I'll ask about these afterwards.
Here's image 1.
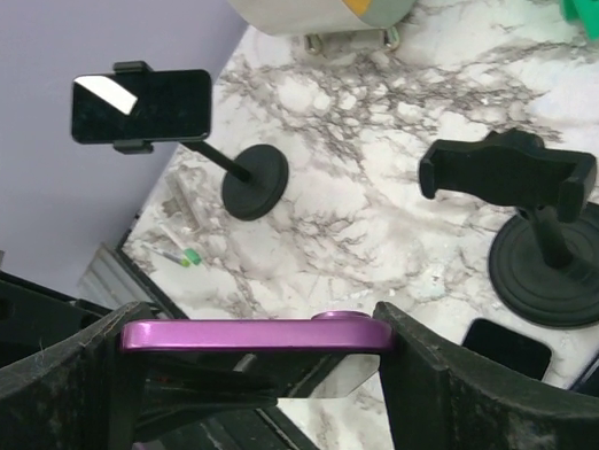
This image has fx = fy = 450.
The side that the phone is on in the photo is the left.
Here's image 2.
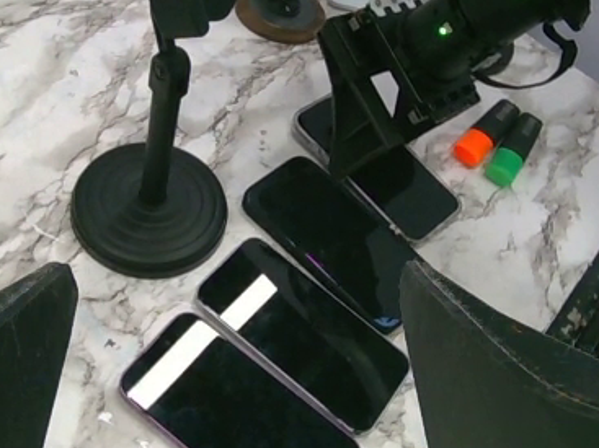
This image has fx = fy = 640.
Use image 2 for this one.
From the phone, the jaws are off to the right as seen in the photo.
